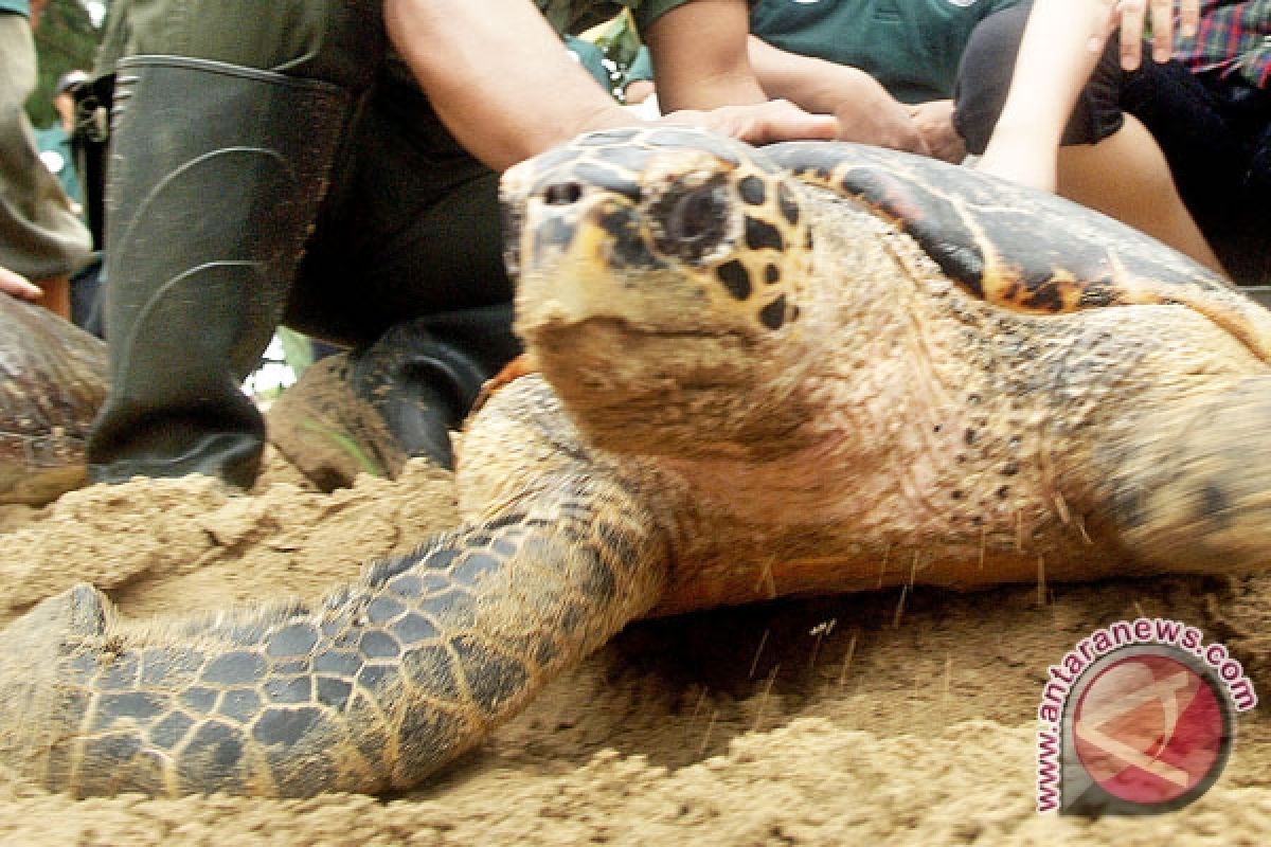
Along the camera's viewing axis, the black rubber boot at (202, 254) is 1.34 metres out.
For the black rubber boot at (202, 254), the width is 0.15 metres.
